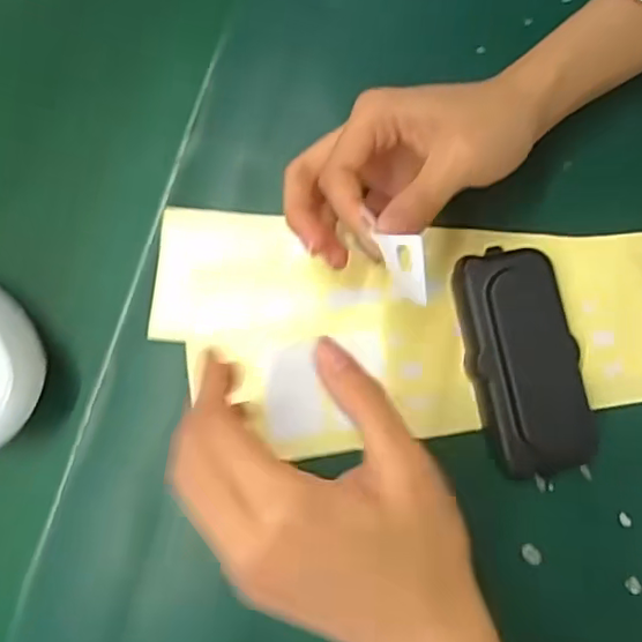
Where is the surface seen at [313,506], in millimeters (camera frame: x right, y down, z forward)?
(-2, 61, 235)

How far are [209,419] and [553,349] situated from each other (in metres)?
0.168

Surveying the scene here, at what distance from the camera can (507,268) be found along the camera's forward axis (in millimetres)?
323

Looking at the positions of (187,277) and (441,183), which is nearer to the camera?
(441,183)

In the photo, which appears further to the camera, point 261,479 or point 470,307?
point 470,307

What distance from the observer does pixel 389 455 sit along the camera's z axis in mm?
246

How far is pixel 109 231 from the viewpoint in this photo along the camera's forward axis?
3.410 ft

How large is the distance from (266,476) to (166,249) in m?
0.163

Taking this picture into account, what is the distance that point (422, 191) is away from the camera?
283 millimetres

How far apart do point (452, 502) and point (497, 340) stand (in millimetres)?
101

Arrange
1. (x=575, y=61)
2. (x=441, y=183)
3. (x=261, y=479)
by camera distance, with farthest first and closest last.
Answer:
(x=575, y=61) → (x=441, y=183) → (x=261, y=479)

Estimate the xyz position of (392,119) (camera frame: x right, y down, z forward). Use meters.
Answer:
(0.032, -0.091, 0.292)

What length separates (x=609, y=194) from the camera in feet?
1.148

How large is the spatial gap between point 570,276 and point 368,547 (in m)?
0.180

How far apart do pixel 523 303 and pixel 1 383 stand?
25.1 cm

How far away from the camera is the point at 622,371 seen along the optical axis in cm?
33.4

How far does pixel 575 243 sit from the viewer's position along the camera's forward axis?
0.345 m

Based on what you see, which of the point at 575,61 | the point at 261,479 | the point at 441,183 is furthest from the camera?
the point at 575,61

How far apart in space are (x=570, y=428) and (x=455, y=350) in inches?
2.55

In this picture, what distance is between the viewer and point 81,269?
1016 mm

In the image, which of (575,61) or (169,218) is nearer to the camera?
(575,61)

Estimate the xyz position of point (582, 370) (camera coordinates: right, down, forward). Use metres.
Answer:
(0.130, 0.024, 0.336)

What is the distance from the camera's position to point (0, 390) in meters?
0.327
